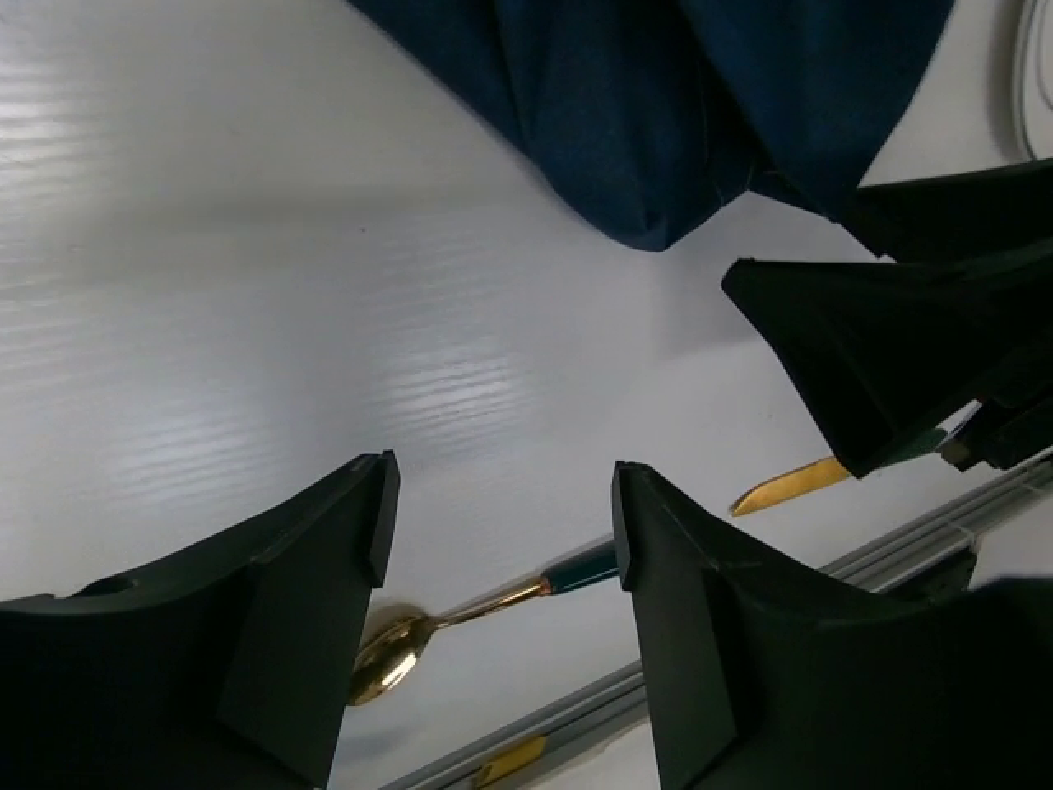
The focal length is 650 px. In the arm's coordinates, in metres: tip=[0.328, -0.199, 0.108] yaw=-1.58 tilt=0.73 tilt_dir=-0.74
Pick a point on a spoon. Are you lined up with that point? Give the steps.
Spoon: at (385, 659)
Where the gripper would land, going straight down: (372, 364)
Error right in the image ≈ -0.005 m (as if seen from straight overhead; perspective puts the point's pixel right of the landing spot)
Error up in the image ≈ -0.127 m
Image right, in the arm's axes = (cos(yaw), sin(yaw)) = (cos(-1.58), sin(-1.58)) = (-0.009, -1.000)
Image up, in the arm's axes = (-sin(yaw), cos(yaw)) = (1.000, -0.009)
Move = error right · image right + error up · image up = -0.005 · (-0.009, -1.000) + (-0.127) · (1.000, -0.009) = (-0.127, 0.006) m
New position = tip + move = (0.328, -0.199) + (-0.127, 0.006) = (0.201, -0.193) m
Distance to move = √((-0.127)² + 0.006²) = 0.127 m
Lined up (within 0.02 m)? 0.127 ≥ 0.02, so no
